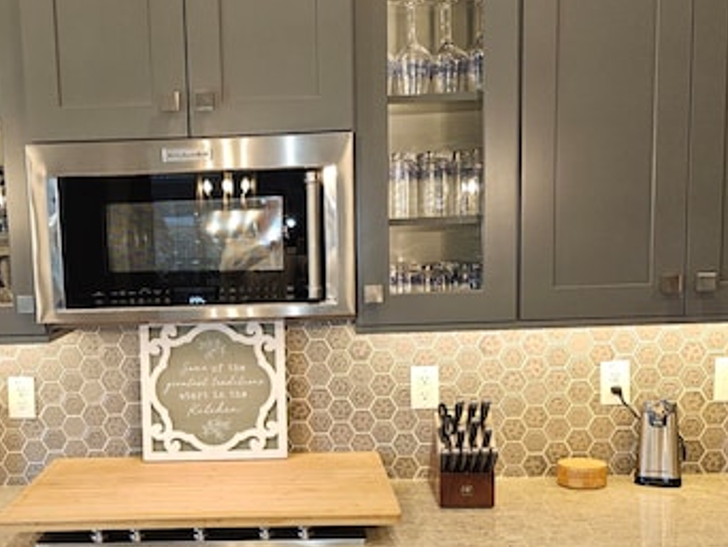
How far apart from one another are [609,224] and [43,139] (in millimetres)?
1338

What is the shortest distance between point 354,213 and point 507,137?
39 cm

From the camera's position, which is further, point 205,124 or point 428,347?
point 428,347

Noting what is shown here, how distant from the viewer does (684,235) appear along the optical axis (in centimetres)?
213

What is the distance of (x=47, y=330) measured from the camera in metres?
2.02

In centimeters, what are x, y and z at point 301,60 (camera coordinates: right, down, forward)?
(-15, -48, 200)

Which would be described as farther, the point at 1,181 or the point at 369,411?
the point at 369,411

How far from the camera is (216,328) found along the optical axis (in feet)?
7.55

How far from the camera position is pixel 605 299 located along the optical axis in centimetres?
212

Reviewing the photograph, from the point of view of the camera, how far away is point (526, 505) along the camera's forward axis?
2.14 metres

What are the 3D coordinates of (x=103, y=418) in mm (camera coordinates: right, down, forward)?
(-742, 410, 2318)

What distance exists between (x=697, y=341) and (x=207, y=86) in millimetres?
1486

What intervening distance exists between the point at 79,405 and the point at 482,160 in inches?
49.8

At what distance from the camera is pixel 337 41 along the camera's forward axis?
201 centimetres

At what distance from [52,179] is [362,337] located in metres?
0.95

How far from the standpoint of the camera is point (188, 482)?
2.06 meters

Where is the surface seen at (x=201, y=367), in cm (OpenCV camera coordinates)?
(-45, 26, 229)

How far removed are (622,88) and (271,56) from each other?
808mm

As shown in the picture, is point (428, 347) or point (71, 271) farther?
point (428, 347)

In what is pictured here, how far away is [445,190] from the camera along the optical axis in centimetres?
213

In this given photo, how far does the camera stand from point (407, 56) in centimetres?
212
